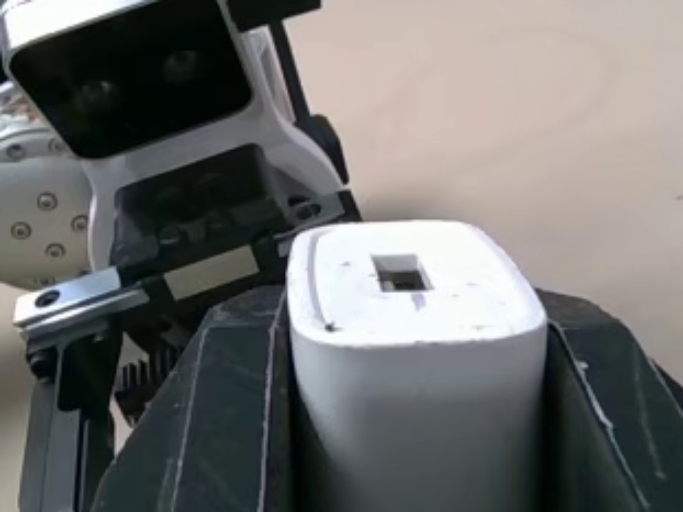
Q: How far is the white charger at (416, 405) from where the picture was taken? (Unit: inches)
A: 2.8 inches.
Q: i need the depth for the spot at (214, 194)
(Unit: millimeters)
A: 175 millimeters.
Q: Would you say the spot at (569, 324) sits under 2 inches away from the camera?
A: Nope.
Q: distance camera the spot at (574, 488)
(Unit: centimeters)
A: 6.9 centimeters.
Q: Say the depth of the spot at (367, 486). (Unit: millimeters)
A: 72 millimeters.
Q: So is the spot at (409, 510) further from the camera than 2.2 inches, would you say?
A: Yep.
